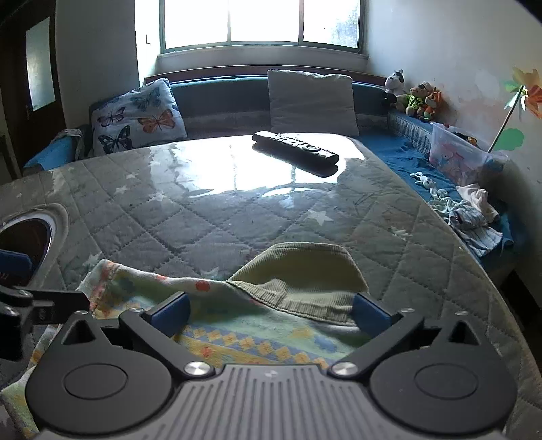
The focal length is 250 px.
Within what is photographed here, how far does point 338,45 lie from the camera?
6.591 ft

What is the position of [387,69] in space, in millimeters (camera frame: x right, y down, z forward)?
(1061, -1502, 1744)

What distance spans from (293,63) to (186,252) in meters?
2.48

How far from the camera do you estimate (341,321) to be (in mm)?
141

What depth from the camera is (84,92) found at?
4.445 feet

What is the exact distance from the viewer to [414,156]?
1.26 m

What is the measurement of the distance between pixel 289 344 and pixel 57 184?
0.51 m

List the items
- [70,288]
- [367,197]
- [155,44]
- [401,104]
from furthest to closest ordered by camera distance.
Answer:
[155,44]
[401,104]
[367,197]
[70,288]

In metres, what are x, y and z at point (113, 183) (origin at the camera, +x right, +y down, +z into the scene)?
(-0.243, -0.079, 0.330)

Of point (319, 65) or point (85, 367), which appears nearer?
point (85, 367)

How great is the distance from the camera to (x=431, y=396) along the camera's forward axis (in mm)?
39

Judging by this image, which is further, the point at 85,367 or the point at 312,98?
the point at 312,98

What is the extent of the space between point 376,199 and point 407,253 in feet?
0.32

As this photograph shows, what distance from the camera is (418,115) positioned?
139.5cm

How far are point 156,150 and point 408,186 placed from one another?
1.475 feet

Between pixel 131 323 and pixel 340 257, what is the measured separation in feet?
0.48

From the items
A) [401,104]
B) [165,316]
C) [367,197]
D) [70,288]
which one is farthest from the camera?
[401,104]

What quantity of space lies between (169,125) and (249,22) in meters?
1.54

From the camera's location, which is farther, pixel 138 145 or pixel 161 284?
pixel 138 145

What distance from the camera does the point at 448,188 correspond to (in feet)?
3.18

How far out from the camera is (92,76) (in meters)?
1.30

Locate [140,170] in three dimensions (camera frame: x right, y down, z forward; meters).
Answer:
(-0.216, -0.107, 0.366)

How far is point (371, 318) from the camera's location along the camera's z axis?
11.0 centimetres
